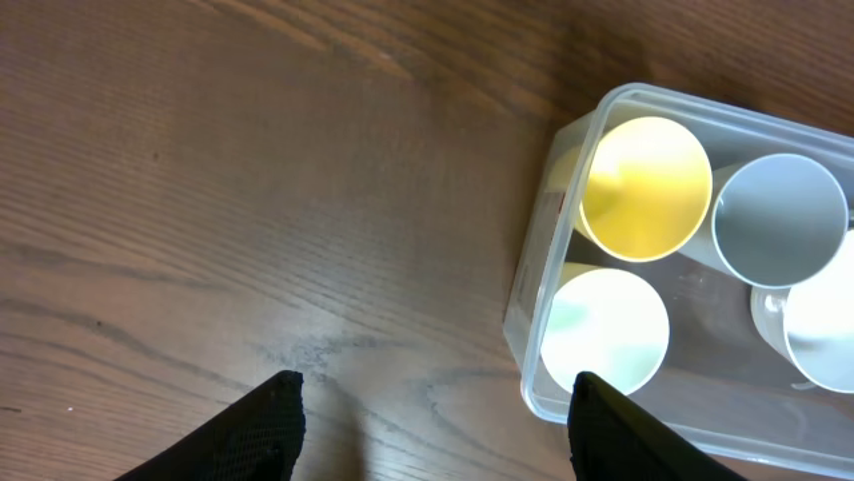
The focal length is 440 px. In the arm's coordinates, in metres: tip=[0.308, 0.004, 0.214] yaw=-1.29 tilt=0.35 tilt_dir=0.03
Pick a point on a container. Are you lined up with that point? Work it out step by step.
Container: pixel (725, 393)
Spot straight below the gripper: (401, 251)
Offset right in the picture ≈ 0.266 m
Offset up in the picture ≈ -0.119 m
Picture right, in the arm's axes = (cos(yaw), sin(yaw)) = (cos(-1.29), sin(-1.29)) = (0.277, -0.961)
Picture up, in the arm's axes = (-sin(yaw), cos(yaw)) = (0.961, 0.277)
Move = offset right · picture right + offset up · picture up = 0.266 · (0.277, -0.961) + (-0.119) · (0.961, 0.277) = (-0.041, -0.289) m
Goal = tip + move = (0.308, 0.004) + (-0.041, -0.289) = (0.267, -0.285) m
Distance to move = √((-0.041)² + (-0.289)²) = 0.292 m
Lined up (within 0.02 m)? 0.292 ≥ 0.02, so no
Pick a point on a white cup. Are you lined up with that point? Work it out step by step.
White cup: pixel (769, 235)
Spot straight below the gripper: (401, 251)
Offset right in the picture ≈ 0.232 m
Offset up in the picture ≈ 0.018 m
Picture right, in the arm's axes = (cos(yaw), sin(yaw)) = (cos(-1.29), sin(-1.29)) = (0.277, -0.961)
Picture up, in the arm's axes = (-sin(yaw), cos(yaw)) = (0.961, 0.277)
Move = offset right · picture right + offset up · picture up = 0.232 · (0.277, -0.961) + 0.018 · (0.961, 0.277) = (0.082, -0.218) m
Goal = tip + move = (0.308, 0.004) + (0.082, -0.218) = (0.390, -0.214) m
Distance to move = √(0.082² + (-0.218)²) = 0.233 m
Lined up (within 0.02 m)? 0.233 ≥ 0.02, so no
